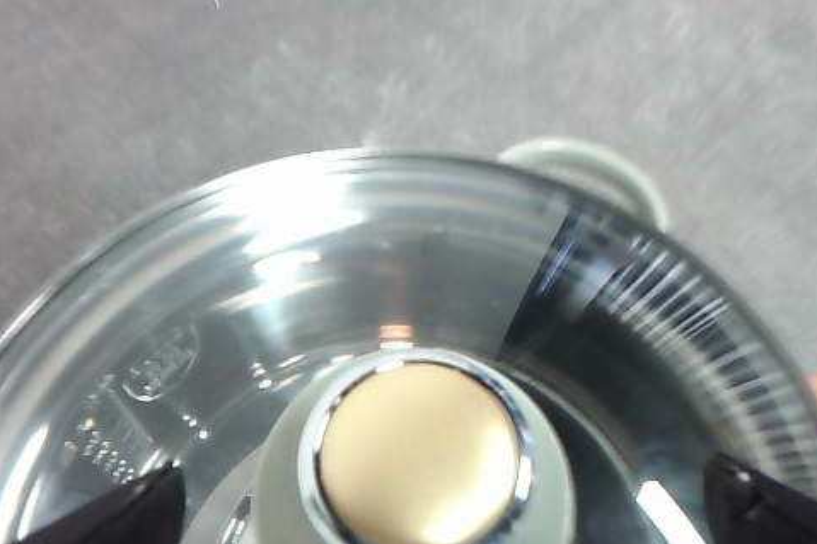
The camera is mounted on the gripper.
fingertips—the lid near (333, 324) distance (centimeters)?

15.2 cm.

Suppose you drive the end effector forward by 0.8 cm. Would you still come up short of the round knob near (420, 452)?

Yes.

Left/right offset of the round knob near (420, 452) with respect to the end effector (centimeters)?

0.5 cm to the left.

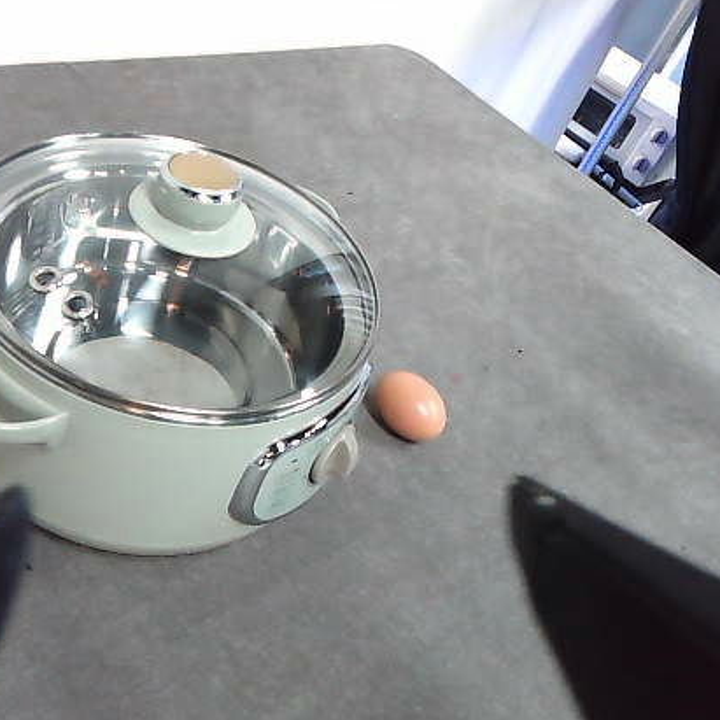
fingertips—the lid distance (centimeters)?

43.4 cm.

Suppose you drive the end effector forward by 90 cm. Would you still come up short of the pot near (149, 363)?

No.

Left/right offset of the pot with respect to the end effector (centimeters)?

8.3 cm to the left.

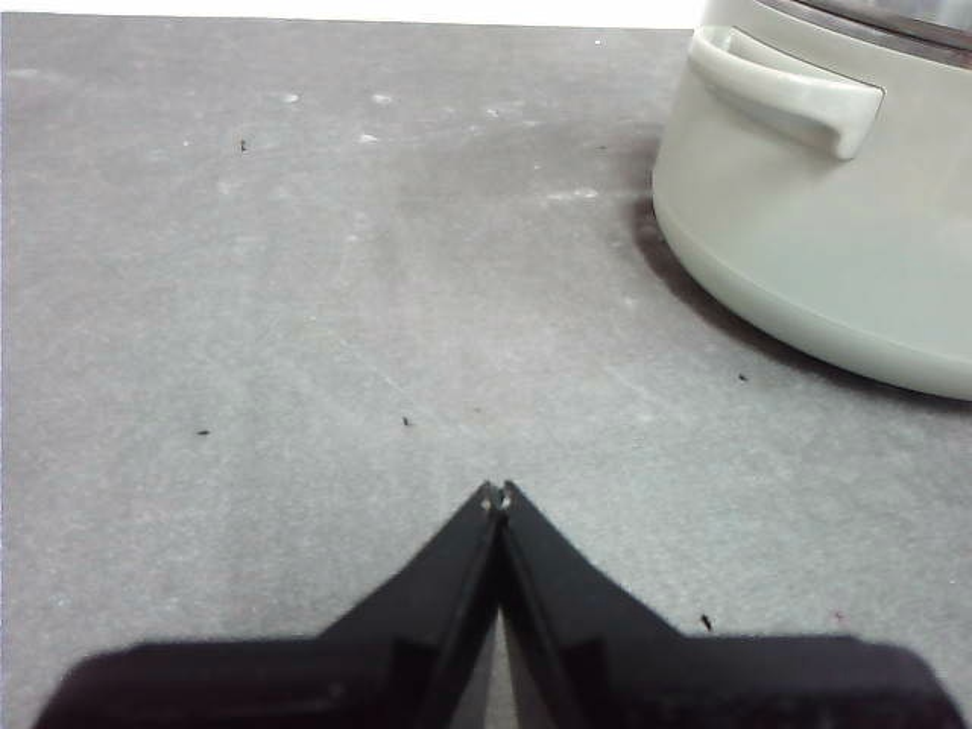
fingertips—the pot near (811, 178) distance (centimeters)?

18.9 cm.

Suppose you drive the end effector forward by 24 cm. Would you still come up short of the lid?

No.

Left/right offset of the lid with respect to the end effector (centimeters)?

13.4 cm to the right.

